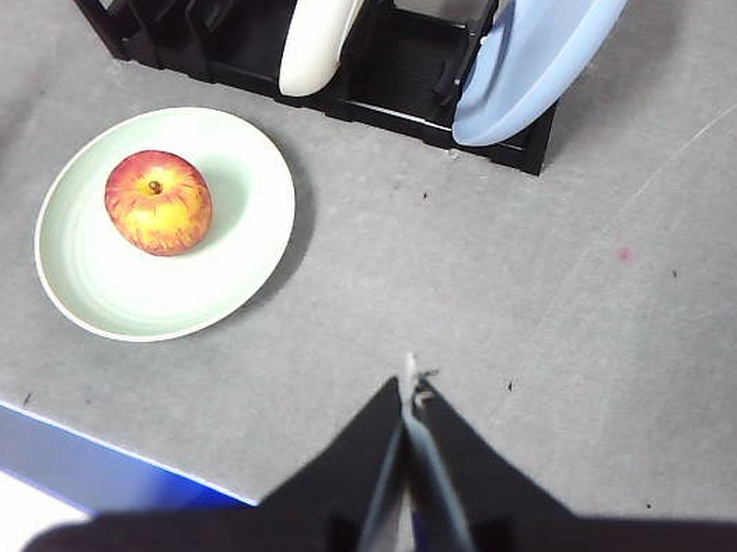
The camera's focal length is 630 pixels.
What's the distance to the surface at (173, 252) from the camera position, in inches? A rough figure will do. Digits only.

19

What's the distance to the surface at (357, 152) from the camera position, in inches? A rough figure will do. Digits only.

21

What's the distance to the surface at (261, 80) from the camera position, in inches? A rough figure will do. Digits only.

21

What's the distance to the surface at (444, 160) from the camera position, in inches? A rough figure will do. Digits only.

20

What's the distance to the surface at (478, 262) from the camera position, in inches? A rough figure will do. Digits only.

19

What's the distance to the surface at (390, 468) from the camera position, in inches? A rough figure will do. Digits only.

4

